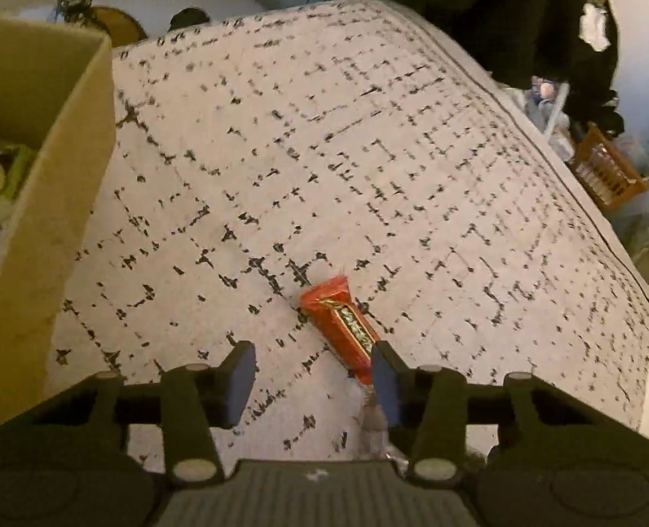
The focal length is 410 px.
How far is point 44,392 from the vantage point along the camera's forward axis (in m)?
0.150

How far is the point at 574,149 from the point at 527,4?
9.53 inches

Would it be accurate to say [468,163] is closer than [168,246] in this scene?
No

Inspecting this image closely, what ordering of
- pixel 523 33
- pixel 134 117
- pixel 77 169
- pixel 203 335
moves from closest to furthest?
1. pixel 77 169
2. pixel 203 335
3. pixel 134 117
4. pixel 523 33

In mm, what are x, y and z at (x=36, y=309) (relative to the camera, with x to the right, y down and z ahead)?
(-106, 18, 123)

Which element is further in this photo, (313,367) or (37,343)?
(313,367)

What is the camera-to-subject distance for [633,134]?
697 mm

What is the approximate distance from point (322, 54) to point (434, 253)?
202 millimetres

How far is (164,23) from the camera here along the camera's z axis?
2.969 feet

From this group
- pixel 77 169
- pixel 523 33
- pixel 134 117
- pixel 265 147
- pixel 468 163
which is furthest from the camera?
pixel 523 33

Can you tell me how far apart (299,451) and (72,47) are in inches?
8.43

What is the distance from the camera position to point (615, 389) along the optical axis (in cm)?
31.4

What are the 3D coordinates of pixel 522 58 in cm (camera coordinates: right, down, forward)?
(25.6, -26.1, 43.4)

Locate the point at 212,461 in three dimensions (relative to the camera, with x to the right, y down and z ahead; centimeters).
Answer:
(-1.9, 3.4, 6.2)

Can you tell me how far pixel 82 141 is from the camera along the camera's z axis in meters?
0.135

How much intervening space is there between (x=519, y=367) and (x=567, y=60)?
517 millimetres

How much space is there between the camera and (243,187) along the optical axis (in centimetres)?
24.5

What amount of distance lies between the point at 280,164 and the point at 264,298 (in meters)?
0.095

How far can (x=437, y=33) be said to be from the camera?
463mm

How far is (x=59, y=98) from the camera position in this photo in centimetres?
15.1

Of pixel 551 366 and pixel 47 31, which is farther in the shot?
pixel 551 366

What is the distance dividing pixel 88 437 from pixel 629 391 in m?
0.459

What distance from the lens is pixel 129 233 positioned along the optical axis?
20.4 centimetres
